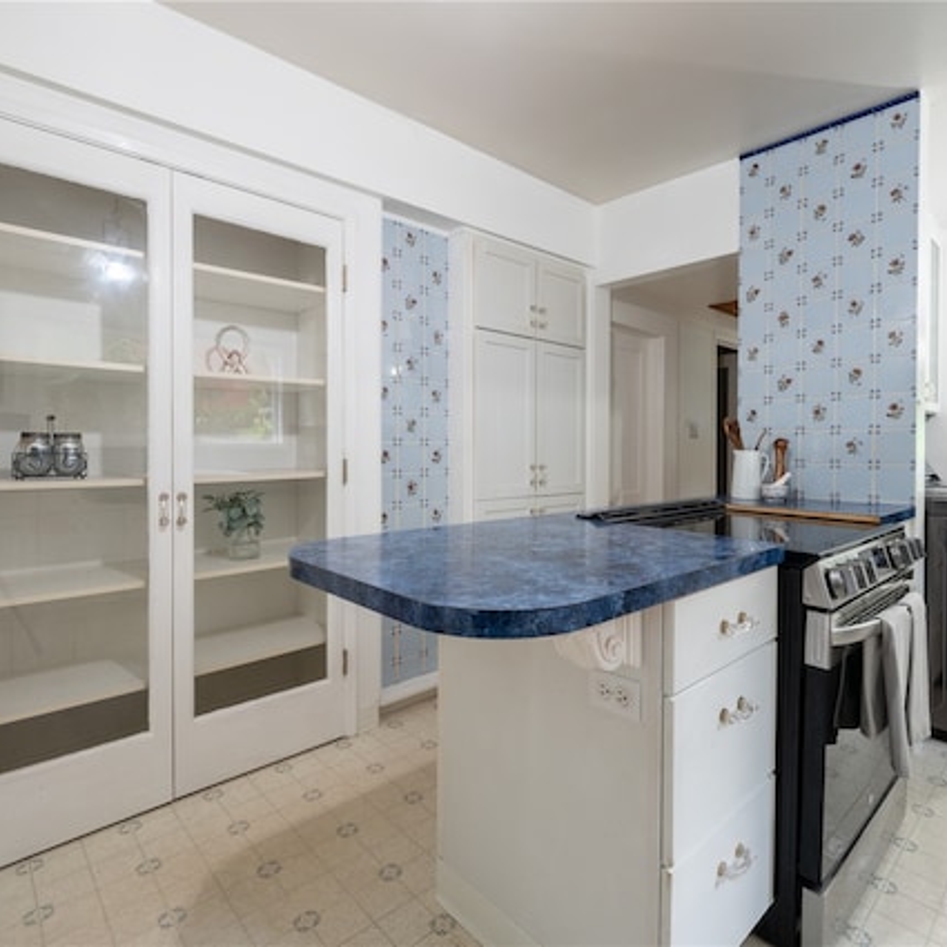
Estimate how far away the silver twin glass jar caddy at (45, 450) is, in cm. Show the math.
Opposite edges: (11, 458), (88, 458)
True span ≈ 23.1 cm
Span in the image = 88 - 11 = 77 px
Focal length ≈ 600 px
Distance = focal length * true span / span in the image = 600 * 23.1 / 77 = 180.0 cm
